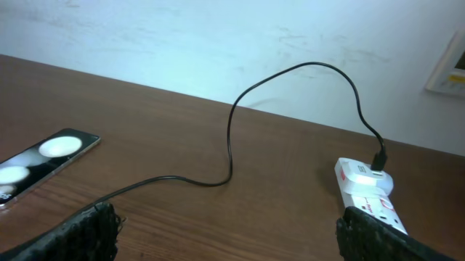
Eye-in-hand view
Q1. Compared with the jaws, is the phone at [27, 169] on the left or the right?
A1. left

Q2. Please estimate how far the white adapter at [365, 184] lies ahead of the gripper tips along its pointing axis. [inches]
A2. 7.9 inches

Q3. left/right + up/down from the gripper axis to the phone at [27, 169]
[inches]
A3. left 10.9 inches and down 4.3 inches

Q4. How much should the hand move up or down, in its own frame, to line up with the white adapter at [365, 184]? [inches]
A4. down 5.5 inches

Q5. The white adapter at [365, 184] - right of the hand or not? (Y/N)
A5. Y

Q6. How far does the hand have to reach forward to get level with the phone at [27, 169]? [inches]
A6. 7.6 inches

